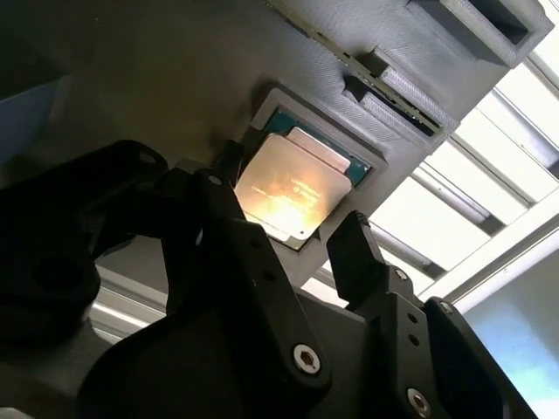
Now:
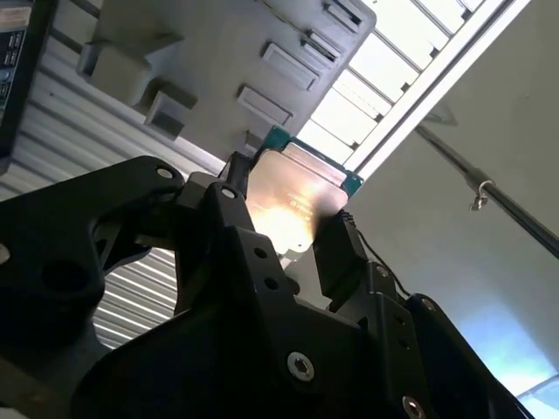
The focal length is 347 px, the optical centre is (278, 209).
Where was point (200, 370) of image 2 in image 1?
on the gripper
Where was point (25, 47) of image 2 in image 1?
out of view
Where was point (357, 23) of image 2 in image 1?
[517, 42]
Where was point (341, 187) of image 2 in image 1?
moved
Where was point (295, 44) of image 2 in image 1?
[334, 88]
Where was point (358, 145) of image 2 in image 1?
[443, 272]
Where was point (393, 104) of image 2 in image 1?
[527, 204]
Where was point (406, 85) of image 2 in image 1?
out of view
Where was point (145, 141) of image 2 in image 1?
hidden
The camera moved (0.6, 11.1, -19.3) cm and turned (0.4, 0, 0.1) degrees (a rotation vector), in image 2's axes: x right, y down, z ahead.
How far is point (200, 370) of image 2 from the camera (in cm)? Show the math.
Match in image 1: it moves with the camera, so can't triangulate
Estimated depth ≈ 6.3 cm
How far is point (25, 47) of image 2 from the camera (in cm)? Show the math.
Match in image 1: out of view, so can't triangulate
Estimated depth ≈ 31.6 cm
